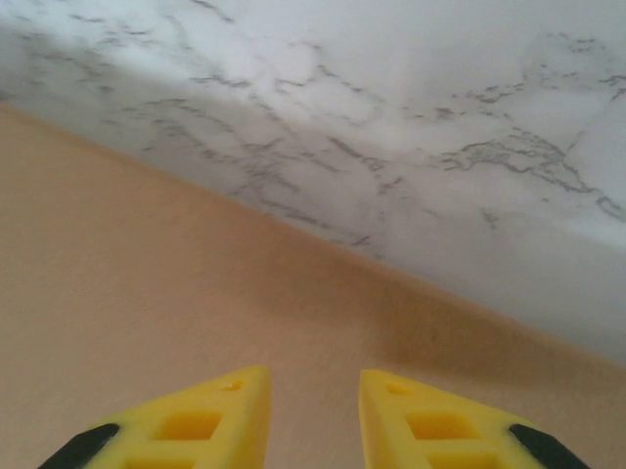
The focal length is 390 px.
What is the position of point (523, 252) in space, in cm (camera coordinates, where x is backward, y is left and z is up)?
(-12.0, -6.6, -0.5)

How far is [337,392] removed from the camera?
13.4 cm

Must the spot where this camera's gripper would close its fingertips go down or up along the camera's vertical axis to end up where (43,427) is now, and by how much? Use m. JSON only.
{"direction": "down", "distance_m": 0.036}

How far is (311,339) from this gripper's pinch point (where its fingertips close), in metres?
0.045

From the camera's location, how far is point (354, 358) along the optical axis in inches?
5.26

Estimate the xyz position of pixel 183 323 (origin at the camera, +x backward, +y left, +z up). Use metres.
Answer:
(-0.151, 0.051, -0.034)

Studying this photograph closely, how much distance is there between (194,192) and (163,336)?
2.30 inches

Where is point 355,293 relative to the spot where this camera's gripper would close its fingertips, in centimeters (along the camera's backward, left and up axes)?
(-4.3, -1.4, 1.6)

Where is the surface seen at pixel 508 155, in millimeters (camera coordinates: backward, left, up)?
(-116, -59, 25)

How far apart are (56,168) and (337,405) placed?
15.6cm

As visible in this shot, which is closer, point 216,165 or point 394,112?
point 394,112

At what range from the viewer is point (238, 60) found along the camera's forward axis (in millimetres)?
137

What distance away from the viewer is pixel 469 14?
0.112 m

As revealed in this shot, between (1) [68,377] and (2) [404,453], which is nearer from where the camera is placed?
(2) [404,453]

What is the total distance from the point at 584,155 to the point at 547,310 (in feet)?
0.157

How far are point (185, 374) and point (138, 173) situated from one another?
85mm

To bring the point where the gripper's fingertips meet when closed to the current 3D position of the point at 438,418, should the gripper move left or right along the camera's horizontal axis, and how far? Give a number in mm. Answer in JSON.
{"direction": "right", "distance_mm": 22}

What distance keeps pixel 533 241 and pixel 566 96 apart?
0.140 ft

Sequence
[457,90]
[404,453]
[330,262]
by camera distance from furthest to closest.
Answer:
[330,262] > [457,90] > [404,453]

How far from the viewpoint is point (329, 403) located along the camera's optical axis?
0.439 feet

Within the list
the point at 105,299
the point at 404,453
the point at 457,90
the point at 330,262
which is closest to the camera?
the point at 404,453

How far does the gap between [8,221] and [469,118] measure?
194 millimetres

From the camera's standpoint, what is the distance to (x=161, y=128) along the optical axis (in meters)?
0.153

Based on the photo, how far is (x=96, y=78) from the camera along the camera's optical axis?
6.22 inches

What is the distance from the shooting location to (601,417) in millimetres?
111

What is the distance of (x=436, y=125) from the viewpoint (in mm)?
120
